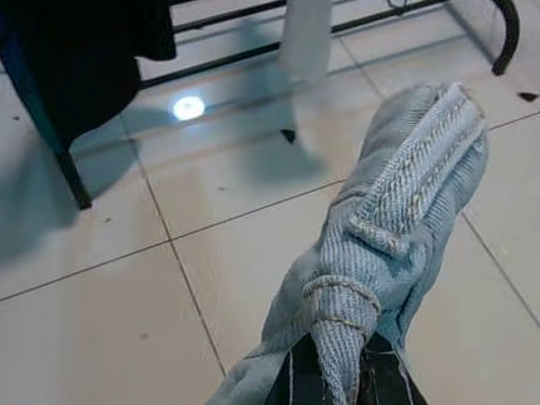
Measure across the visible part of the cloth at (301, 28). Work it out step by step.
Actual size ≈ 7.3 cm
Opposite edges: (283, 27), (330, 31)
Apparent size = √((330 - 283)² + (31 - 27)²) = 47 px
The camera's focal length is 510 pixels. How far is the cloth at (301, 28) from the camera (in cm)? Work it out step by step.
Distance from the camera = focal length · actual size / apparent size = 510 · 7.3 / 47 = 79.2 cm
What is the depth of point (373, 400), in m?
0.078
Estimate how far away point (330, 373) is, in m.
0.081
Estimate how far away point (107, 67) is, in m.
0.807
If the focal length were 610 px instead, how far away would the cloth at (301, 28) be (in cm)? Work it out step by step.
Distance from the camera = focal length · actual size / apparent size = 610 · 7.3 / 47 = 94.7 cm
